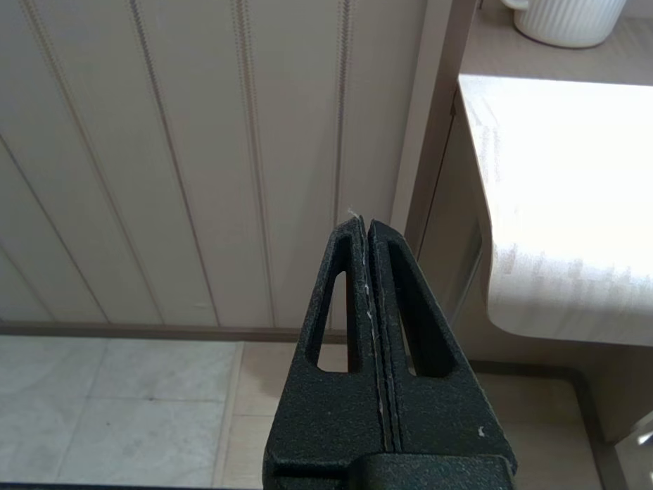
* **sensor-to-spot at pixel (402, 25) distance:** 60.6 centimetres
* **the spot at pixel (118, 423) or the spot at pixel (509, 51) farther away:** the spot at pixel (118, 423)
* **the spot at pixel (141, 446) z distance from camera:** 110.4 centimetres
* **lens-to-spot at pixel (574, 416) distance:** 112.7 centimetres
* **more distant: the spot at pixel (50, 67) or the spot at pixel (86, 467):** the spot at pixel (86, 467)
